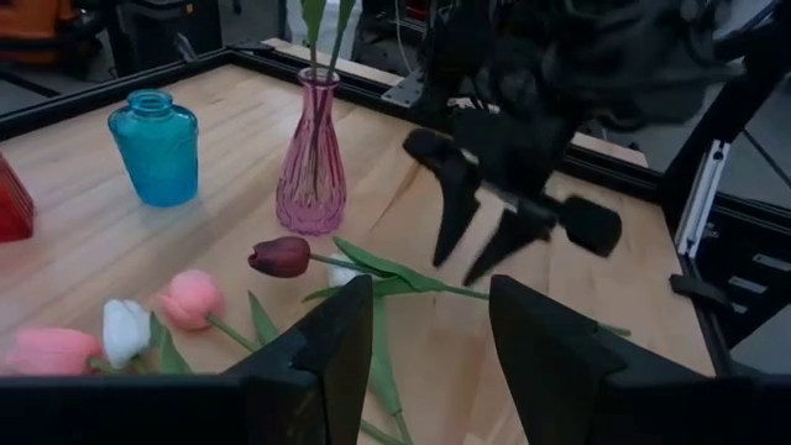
Input: Which way in the image should the maroon tulip near column 278, row 258 be dragged so it ends up nearer the white tulip near column 127, row 334, right or left?
Output: left
Input: If the robot was trying to centre the pink tulip near column 193, row 300, did its aim overshoot to the right?
Output: yes
Input: Which side of the white tulip near column 127, row 334 do I put my fingers on to slide it closer to the gripper, right or left, in the camera view?
Output: left
Input: Which way should I slide the crop box to centre the pink tulip near column 193, row 300, right or left?
Output: left
